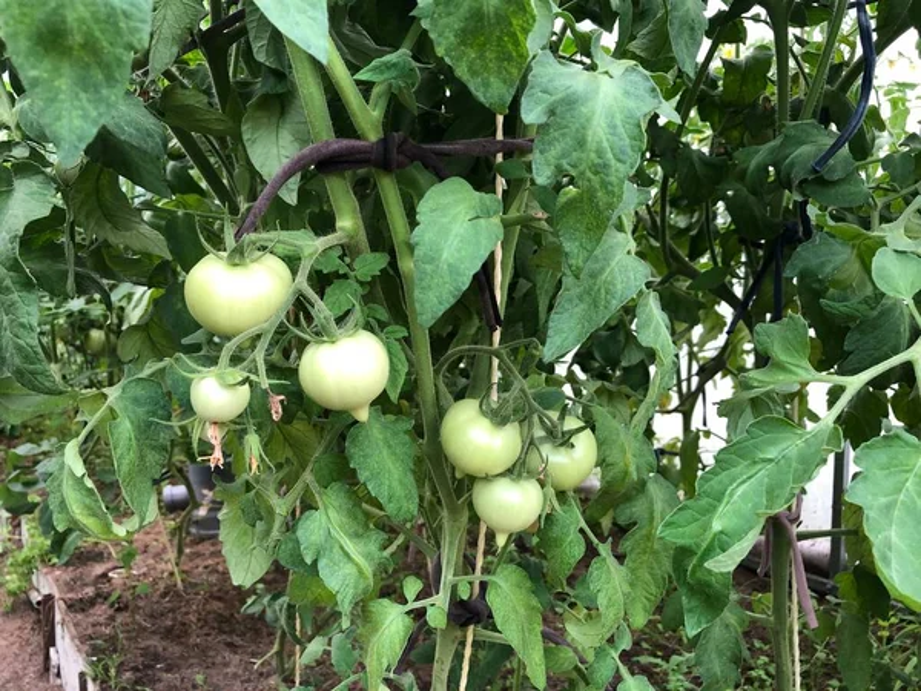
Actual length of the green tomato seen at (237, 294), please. 6.3 cm
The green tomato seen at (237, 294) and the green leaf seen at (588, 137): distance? 21.6 cm
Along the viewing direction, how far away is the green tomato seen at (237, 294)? 80.9 cm
